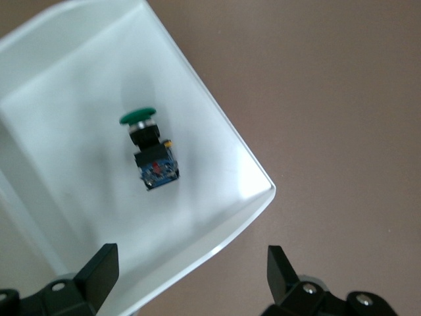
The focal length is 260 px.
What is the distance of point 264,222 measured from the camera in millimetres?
351

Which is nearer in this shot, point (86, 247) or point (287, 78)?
point (86, 247)

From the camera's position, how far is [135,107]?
288mm

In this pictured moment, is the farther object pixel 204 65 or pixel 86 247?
pixel 204 65

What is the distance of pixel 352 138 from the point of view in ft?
1.137

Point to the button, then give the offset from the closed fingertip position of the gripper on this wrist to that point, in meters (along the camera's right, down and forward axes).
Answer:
(150,153), offset (-0.051, -0.065, 0.092)

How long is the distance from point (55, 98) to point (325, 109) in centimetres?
34.1

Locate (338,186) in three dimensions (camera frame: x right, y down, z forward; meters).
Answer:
(0.173, 0.037, 0.347)

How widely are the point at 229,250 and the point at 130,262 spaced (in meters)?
0.134

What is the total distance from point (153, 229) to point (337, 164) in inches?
10.10

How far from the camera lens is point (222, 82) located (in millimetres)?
350

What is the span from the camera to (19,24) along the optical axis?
356mm

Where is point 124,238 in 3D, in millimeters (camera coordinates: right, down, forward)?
(-100, 90, 288)

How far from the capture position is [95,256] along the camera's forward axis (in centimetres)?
13.1

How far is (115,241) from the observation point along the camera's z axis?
28.9cm

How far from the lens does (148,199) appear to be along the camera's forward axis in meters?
0.288

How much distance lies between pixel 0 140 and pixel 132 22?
0.203 meters

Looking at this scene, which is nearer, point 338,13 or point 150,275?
point 150,275
